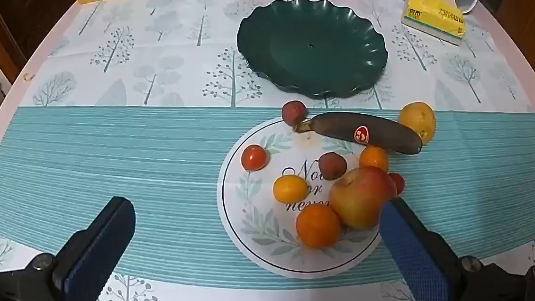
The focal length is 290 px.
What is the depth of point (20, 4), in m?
1.016
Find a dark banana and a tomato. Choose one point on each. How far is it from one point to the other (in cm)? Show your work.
Dark banana: pixel (362, 128), depth ≈ 31.7 cm
Tomato: pixel (254, 156), depth ≈ 32.3 cm
Offset across the image ≈ 12.7 cm
Depth offset = 32.3 - 31.7 = 0.6 cm
Total distance = √(offset across the image² + depth offset²) = √(12.7² + 0.6²) = 12.7 cm
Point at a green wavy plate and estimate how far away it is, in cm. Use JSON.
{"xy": [314, 49], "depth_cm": 45.3}
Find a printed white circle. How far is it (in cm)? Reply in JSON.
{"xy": [259, 225], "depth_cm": 29.6}
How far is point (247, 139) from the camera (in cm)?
36.3
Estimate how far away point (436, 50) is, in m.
0.470
